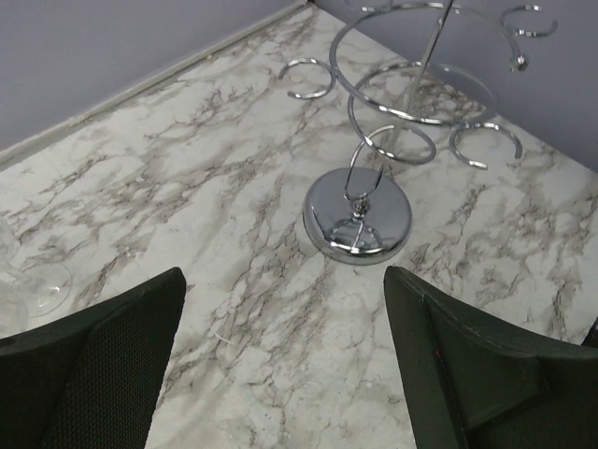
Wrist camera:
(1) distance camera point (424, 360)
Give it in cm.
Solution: The camera is 10.3 cm from point (424, 360).
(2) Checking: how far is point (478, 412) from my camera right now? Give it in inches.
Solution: The camera is 2.9 in from point (478, 412).
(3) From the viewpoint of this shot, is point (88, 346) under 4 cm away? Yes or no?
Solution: no
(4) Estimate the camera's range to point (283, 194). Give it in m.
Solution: It's 0.517 m away.
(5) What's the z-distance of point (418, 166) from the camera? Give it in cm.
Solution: I'd estimate 55.3 cm.
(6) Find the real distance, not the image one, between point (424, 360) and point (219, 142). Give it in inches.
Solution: Approximately 20.2 in.
